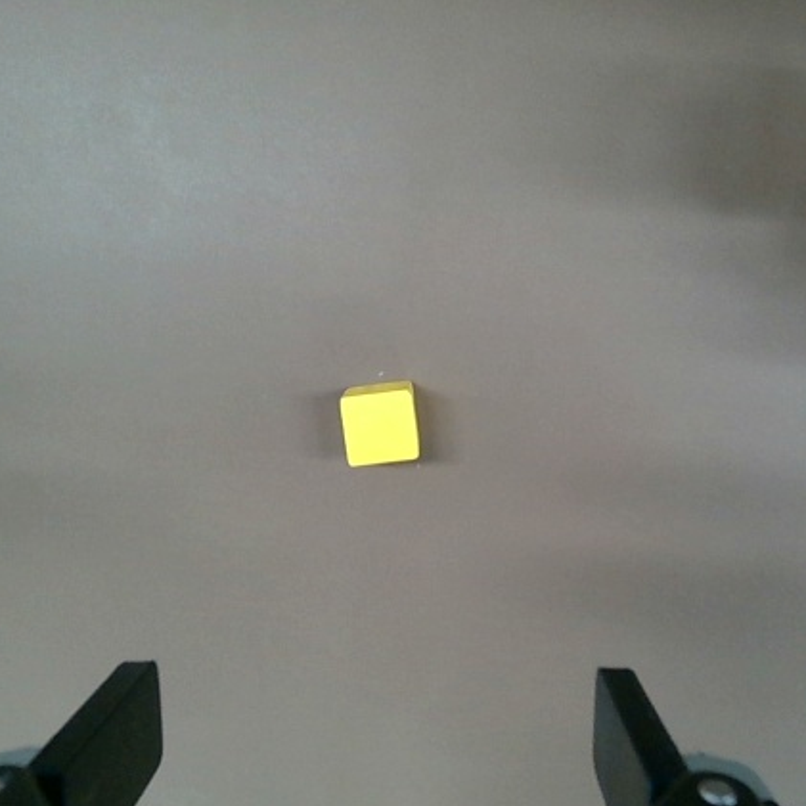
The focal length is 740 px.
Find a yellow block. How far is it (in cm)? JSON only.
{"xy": [376, 412], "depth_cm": 51.0}
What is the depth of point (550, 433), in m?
0.561
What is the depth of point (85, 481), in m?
0.578
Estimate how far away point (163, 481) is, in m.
0.576
